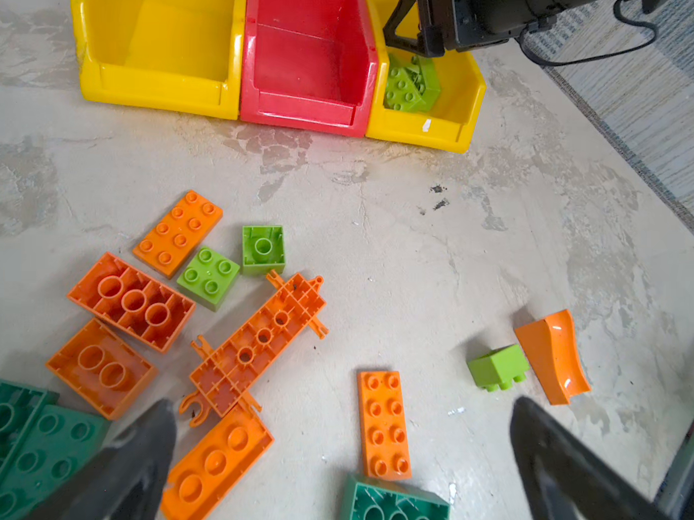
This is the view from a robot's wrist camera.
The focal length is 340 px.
1. Along the tool's pointing axis, how far past the tip is the orange brick at (383, 425)?
Estimated 92 millimetres.
2. How far are the pincers' tips from the dark green brick at (393, 508)?
Roughly 166 millimetres.
3. What's the planar correction from the current tool axis to the orange brick at (383, 425)?
Move 31 millimetres to the right and 143 millimetres down.
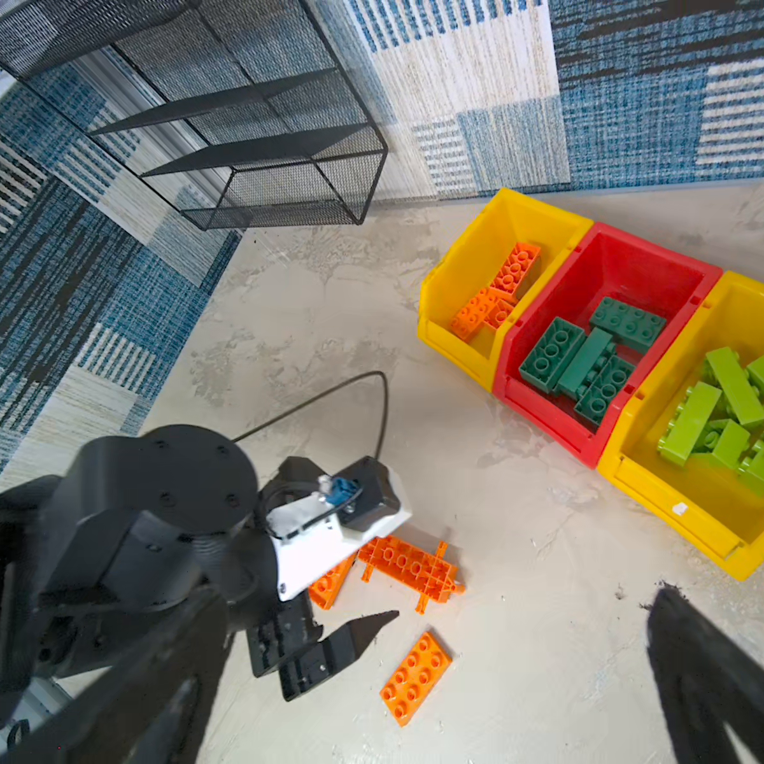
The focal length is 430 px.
4. Along the tool's pointing axis, how far past the tip is the yellow bin at (467, 264)?
Estimated 428 millimetres.
5. How far are the pincers' tips from the dark green bricks?
Roughly 347 millimetres.
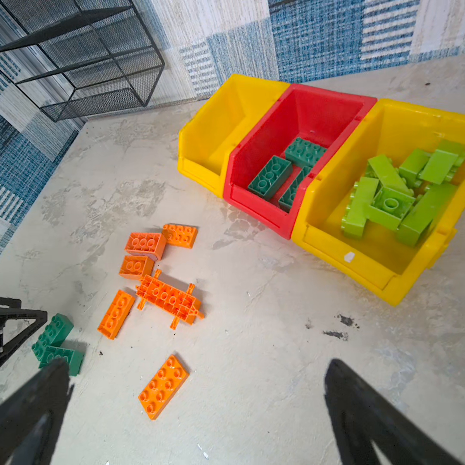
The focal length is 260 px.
6. Along the tool's pointing axis, how far past the tip is the red bin at (312, 105)?
Estimated 341 millimetres.
7. How far are the pincers' tips from the yellow bin at (433, 120)?
Roughly 342 millimetres.
